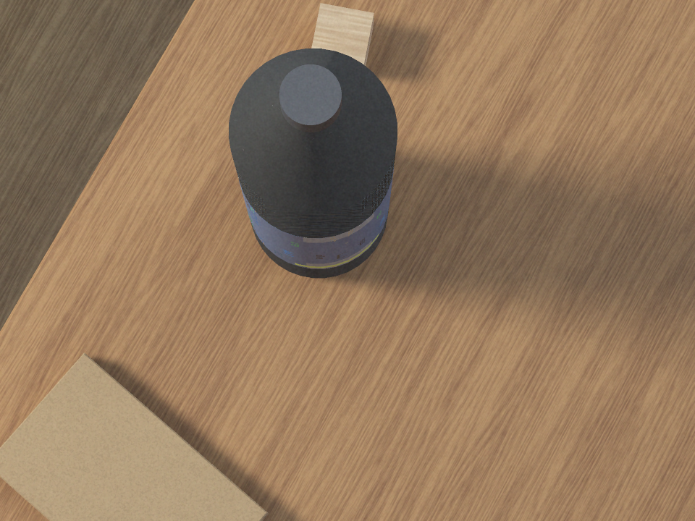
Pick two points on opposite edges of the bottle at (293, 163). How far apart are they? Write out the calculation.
True size: about 8.2 cm
Endpoints: (234, 163), (394, 163)
Size in pixels = 394 - 234 = 160 px
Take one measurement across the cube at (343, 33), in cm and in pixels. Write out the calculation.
True size: about 3.5 cm
Endpoints: (316, 28), (370, 39)
Size in pixels = sqrt((370 - 316)^2 + (39 - 28)^2) = 55 px
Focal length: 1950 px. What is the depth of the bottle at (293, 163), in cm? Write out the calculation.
Depth = focal length * true size / size in pixels = 1950 * 8.2 / 160 = 99.9 cm
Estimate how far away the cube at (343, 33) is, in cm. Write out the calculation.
Depth = focal length * true size / size in pixels = 1950 * 3.5 / 55 = 124.1 cm
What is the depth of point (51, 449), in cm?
119.8
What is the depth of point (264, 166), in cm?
98.9
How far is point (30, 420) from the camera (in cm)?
120.1
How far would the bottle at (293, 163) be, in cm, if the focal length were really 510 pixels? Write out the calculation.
Depth = focal length * true size / size in pixels = 510 * 8.2 / 160 = 26.1 cm
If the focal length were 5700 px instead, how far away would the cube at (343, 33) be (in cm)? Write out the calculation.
Depth = focal length * true size / size in pixels = 5700 * 3.5 / 55 = 362.7 cm
